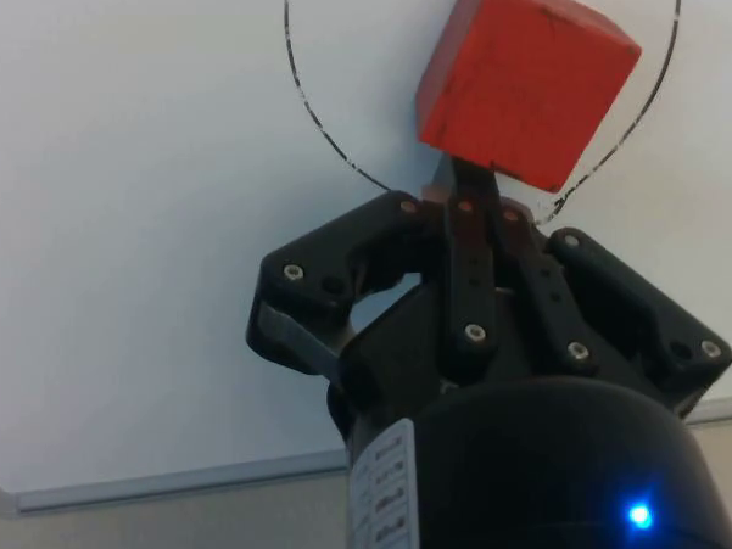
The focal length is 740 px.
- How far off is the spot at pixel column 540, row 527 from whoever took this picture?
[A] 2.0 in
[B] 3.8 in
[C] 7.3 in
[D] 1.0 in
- [B] 3.8 in
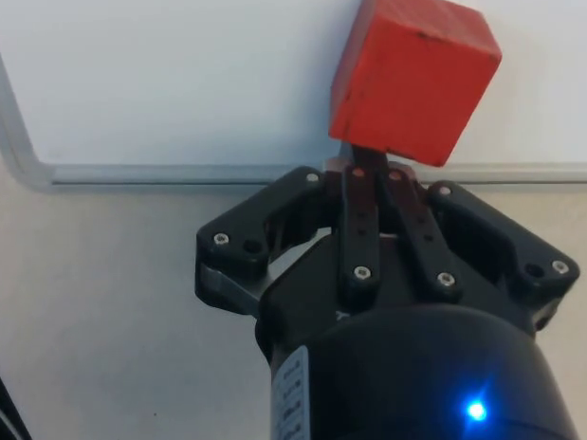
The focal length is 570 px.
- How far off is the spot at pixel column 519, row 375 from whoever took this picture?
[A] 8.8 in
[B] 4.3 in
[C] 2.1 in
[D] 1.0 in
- [B] 4.3 in
